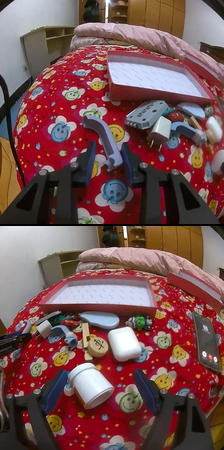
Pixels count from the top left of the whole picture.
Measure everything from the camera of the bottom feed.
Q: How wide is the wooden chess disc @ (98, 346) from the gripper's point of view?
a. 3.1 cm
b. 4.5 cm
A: a
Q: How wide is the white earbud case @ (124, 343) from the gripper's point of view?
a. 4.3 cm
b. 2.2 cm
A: a
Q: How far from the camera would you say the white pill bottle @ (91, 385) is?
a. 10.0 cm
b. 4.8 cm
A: a
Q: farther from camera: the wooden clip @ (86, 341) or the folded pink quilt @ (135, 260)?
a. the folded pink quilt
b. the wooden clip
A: a
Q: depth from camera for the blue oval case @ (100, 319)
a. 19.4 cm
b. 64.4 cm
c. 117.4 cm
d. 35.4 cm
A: a
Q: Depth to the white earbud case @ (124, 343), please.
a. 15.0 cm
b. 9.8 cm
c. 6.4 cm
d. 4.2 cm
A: a
